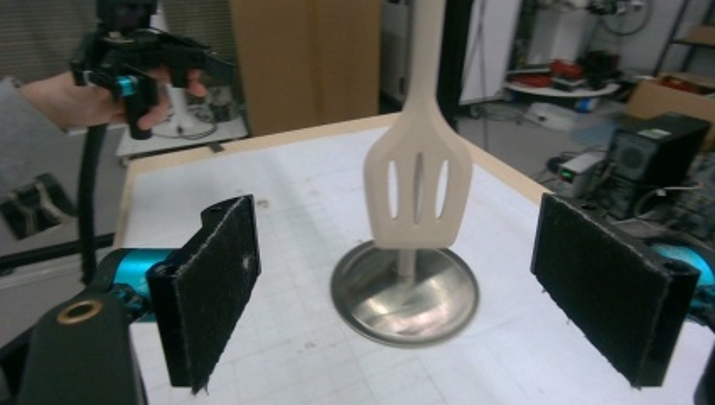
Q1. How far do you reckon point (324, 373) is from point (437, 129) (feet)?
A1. around 0.7 ft

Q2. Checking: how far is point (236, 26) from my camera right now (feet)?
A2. around 5.8 ft

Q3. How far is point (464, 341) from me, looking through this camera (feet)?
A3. around 1.0 ft

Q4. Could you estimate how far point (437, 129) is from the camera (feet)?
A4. around 0.8 ft

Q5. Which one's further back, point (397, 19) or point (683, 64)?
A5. point (683, 64)

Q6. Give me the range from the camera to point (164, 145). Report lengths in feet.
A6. around 6.7 ft

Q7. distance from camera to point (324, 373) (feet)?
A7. around 1.0 ft

